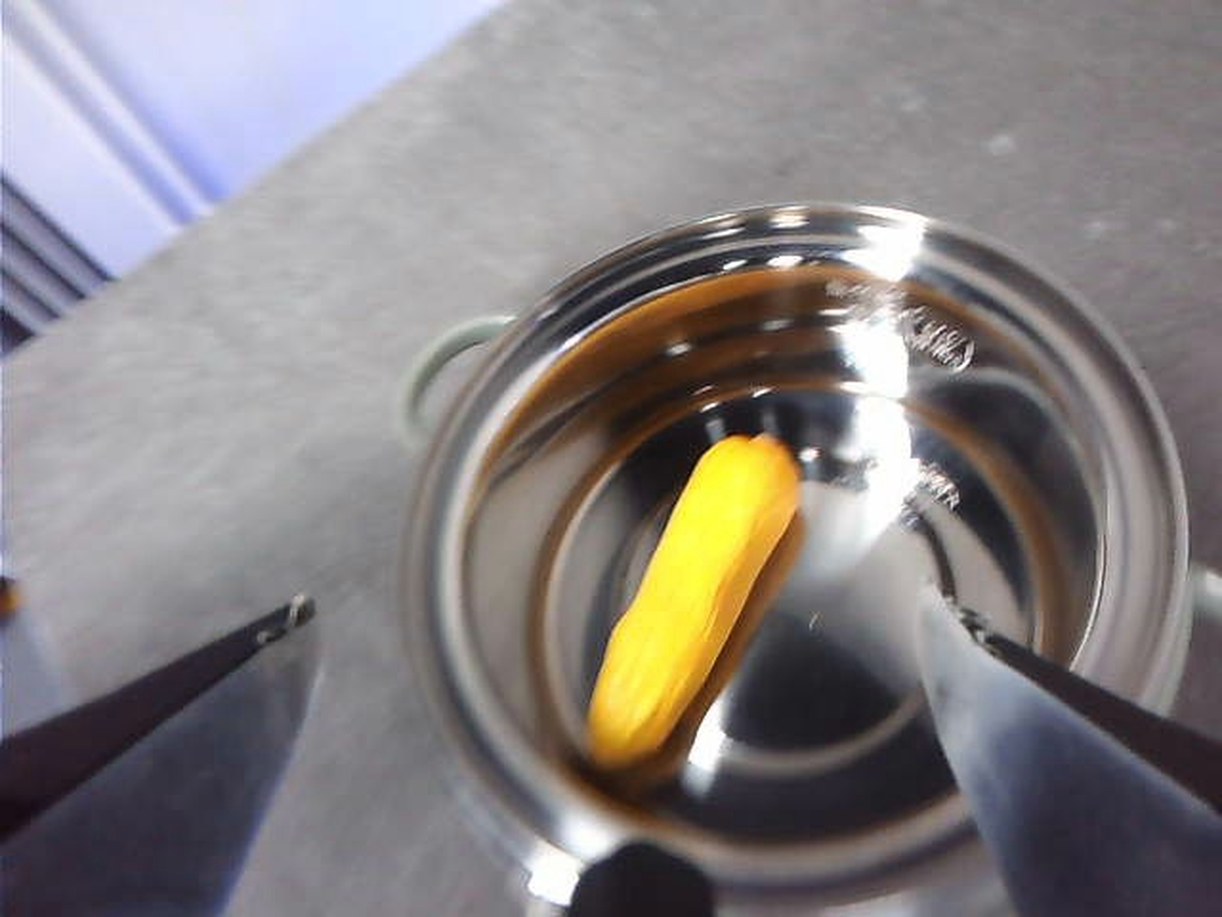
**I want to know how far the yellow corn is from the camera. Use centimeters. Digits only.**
30.6

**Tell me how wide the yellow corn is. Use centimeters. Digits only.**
3.7

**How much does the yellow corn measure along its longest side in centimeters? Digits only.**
13.4

